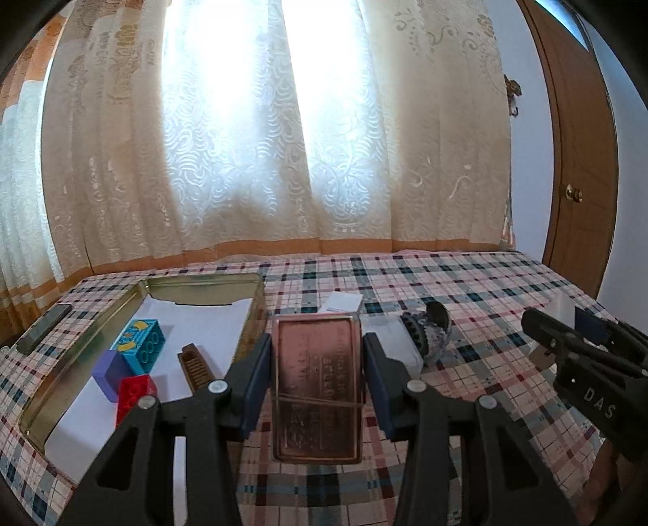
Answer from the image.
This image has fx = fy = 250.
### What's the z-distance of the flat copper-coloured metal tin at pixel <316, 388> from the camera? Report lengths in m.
0.100 meters

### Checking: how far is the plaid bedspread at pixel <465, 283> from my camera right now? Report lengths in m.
0.361 meters

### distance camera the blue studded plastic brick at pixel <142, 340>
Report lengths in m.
0.200 meters

